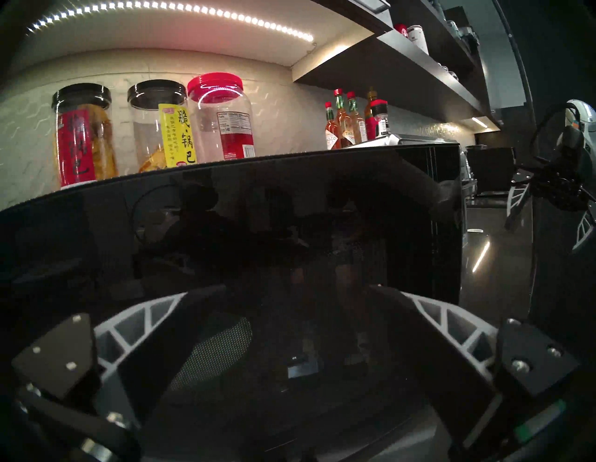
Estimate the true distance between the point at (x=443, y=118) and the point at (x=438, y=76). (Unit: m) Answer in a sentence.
The distance is about 0.889m.
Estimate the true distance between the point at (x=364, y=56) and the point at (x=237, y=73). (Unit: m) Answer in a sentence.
The distance is about 0.354m.
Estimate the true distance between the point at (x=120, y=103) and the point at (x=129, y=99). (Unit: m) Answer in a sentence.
The distance is about 0.174m.
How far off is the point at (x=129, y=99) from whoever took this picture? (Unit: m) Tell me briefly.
Around 0.305m.
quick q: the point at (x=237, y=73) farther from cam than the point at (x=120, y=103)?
yes
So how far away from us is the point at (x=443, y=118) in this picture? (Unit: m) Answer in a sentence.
The camera is 1.443m from the point at (x=443, y=118).
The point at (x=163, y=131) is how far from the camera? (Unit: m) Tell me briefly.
Somewhere near 0.310m.
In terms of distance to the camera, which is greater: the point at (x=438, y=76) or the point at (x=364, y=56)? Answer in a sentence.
The point at (x=438, y=76) lies farther out.
